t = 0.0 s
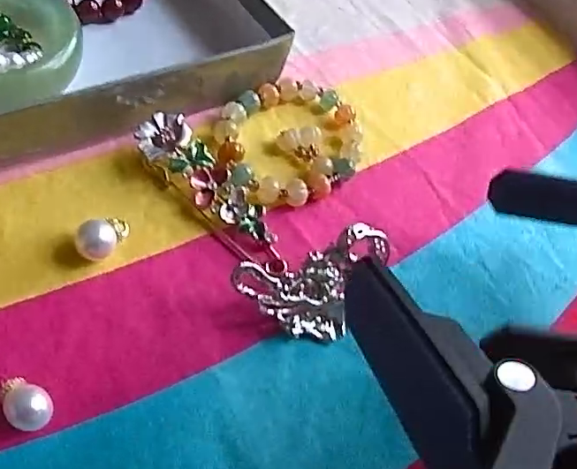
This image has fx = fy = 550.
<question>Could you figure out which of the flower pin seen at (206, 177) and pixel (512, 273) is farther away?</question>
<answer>pixel (512, 273)</answer>
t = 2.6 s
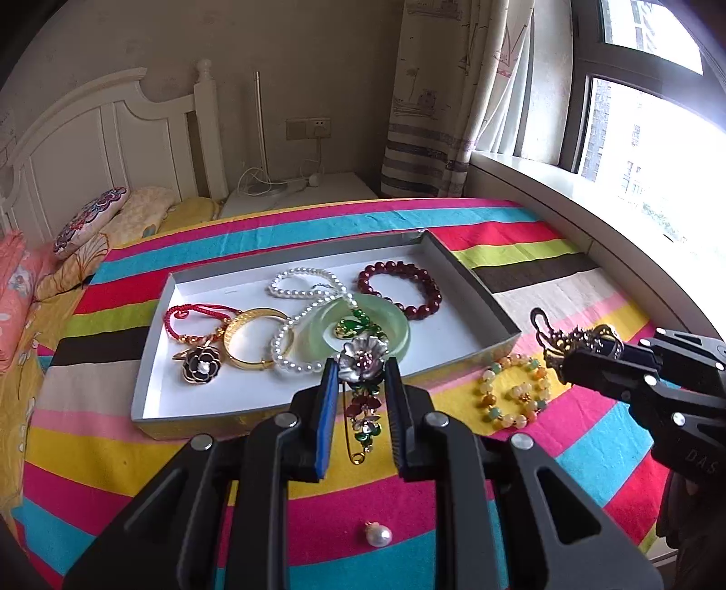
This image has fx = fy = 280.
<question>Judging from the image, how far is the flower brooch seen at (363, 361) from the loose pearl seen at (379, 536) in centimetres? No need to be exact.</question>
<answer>10</answer>
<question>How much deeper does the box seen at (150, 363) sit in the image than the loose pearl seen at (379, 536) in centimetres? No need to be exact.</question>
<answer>6</answer>
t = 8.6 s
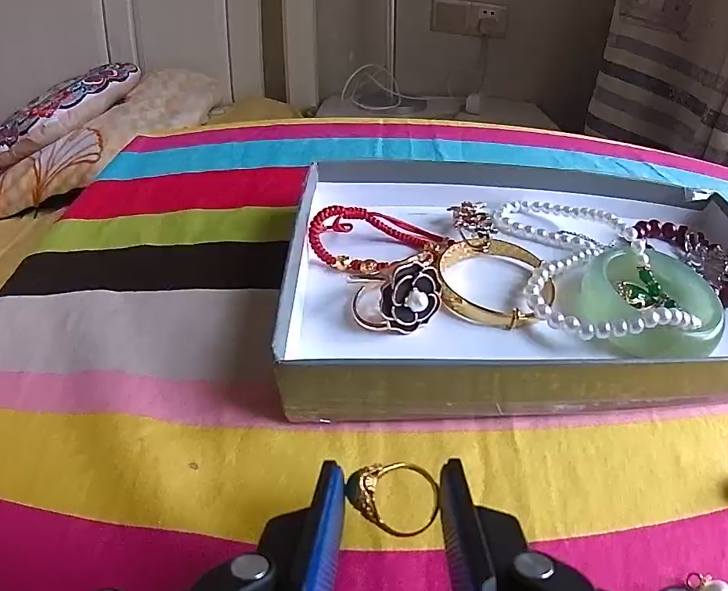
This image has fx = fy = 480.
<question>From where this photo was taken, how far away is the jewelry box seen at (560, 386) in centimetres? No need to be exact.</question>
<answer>16</answer>
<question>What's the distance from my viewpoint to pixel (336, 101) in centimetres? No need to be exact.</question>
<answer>104</answer>
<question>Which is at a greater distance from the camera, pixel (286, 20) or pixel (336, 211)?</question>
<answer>pixel (286, 20)</answer>
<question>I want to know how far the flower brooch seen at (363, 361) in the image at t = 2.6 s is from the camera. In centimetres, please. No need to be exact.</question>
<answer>12</answer>
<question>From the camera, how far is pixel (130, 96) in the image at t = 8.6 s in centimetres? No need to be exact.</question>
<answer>86</answer>
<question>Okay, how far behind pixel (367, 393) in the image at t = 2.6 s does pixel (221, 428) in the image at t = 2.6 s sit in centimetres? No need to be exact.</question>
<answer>3</answer>
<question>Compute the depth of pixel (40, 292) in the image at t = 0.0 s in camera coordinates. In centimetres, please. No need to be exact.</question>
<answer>16</answer>
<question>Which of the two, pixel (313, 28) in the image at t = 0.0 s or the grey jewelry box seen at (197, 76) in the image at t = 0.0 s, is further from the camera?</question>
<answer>pixel (313, 28) in the image at t = 0.0 s</answer>
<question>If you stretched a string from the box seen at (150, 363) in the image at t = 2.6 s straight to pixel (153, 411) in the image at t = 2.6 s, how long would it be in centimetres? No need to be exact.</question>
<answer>4</answer>
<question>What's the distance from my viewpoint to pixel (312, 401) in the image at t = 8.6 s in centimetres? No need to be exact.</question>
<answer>16</answer>
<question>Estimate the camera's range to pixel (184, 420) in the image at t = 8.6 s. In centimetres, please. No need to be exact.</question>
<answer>17</answer>
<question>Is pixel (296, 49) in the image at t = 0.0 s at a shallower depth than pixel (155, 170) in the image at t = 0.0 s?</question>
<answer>nope</answer>
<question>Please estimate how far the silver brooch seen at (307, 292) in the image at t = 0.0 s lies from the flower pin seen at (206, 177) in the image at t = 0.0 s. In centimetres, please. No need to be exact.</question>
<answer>5</answer>
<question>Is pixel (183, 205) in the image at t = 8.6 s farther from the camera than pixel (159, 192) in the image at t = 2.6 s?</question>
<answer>nope</answer>
